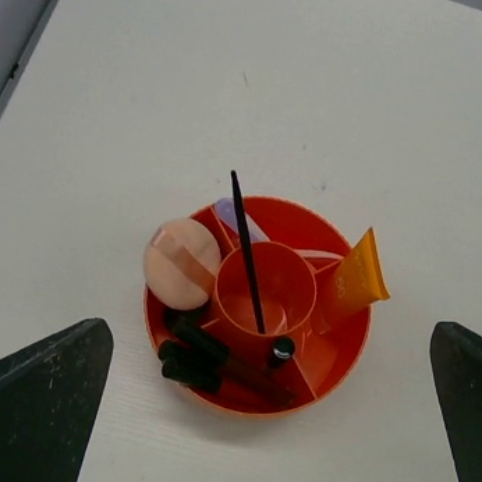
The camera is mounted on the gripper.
Sideways adjustment for the orange-white tube? In cm, please. Count right as positive. -> 4.4
Should the jaws be shifted right to match up with the thin stick located at (258, 307)? (Y/N) -> N
What's the distance to the orange-white tube from the camera position? In cm, please. -> 33.9
Suppose you drive the end effector forward by 5 centimetres. Would you still come up short of the thin stick located at (258, 307)? (Y/N) -> Y
